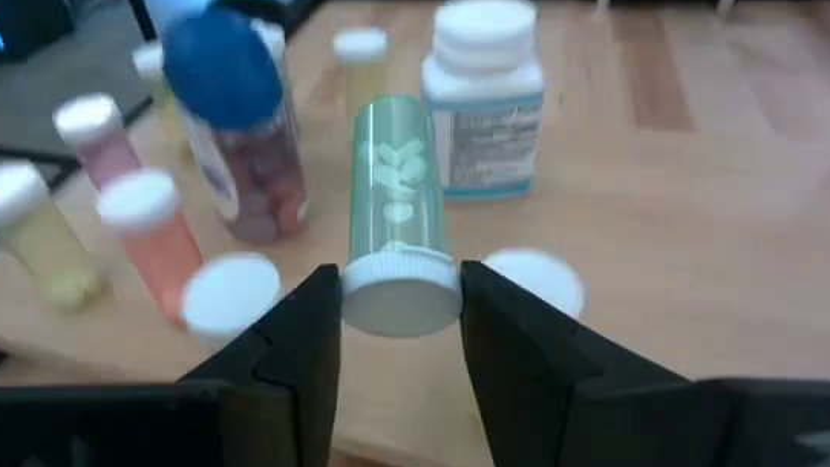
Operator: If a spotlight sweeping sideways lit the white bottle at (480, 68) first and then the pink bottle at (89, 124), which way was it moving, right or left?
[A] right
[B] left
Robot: B
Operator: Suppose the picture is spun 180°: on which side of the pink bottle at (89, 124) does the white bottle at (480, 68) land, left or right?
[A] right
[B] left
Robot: B
